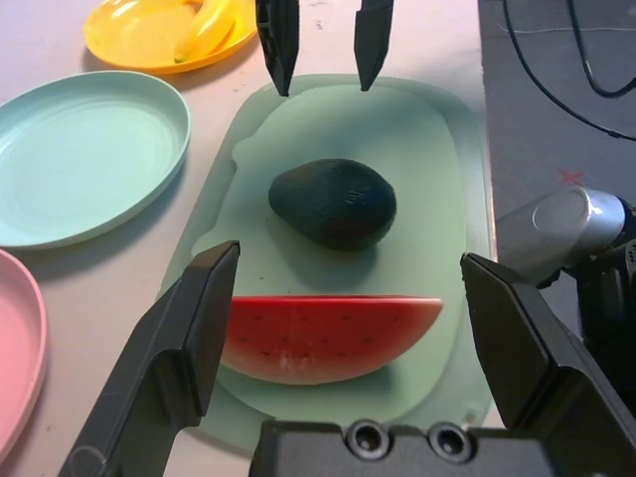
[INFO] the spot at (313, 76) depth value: 0.39m.
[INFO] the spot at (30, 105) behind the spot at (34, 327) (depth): 0.11m.
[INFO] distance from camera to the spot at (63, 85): 0.35m.
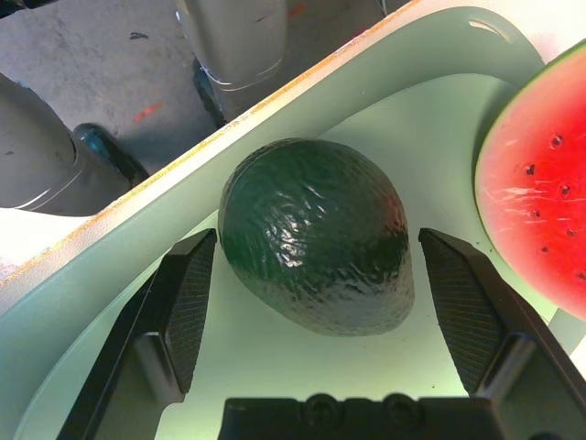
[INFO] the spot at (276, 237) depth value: 0.10m.
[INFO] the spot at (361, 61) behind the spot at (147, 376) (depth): 0.08m.
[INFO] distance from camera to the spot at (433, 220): 0.18m.
